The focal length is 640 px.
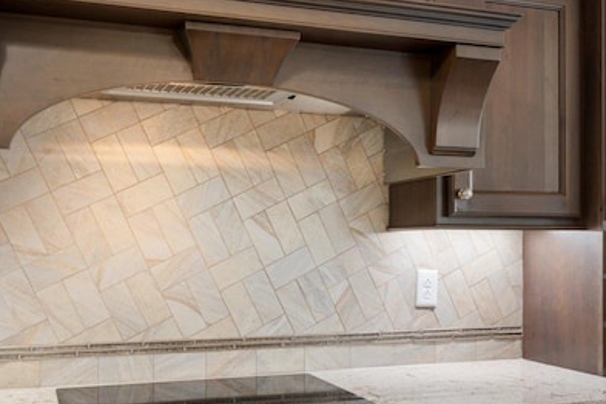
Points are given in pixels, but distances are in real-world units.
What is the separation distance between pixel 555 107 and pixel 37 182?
5.22ft

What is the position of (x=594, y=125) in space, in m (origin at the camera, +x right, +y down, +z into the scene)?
(0.89, -0.23, 2.12)

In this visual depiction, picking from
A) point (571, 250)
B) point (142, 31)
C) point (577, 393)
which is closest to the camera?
point (142, 31)

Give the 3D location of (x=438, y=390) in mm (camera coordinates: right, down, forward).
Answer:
(377, 532, 1828)

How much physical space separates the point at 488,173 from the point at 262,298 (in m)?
0.78

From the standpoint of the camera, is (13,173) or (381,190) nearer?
(13,173)

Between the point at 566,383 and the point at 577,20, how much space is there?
1.12 m

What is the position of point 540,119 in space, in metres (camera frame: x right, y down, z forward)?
(0.72, -0.25, 2.09)

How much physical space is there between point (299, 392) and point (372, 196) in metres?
0.74

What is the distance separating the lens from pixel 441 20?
171 cm

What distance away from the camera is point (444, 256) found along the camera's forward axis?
90.0 inches

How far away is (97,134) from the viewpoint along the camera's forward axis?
1.85 meters

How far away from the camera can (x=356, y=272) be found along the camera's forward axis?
2.15 m

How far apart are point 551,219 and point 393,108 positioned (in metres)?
0.69

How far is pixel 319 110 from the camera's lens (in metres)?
2.06

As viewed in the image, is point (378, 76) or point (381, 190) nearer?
point (378, 76)

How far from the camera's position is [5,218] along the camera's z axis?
1733 mm

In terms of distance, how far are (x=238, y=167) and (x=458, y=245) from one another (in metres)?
0.84

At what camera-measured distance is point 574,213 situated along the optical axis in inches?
83.3

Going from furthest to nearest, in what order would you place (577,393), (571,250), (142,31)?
(571,250) > (577,393) > (142,31)

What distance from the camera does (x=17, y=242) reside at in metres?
1.74

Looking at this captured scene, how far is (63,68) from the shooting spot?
1.44 m
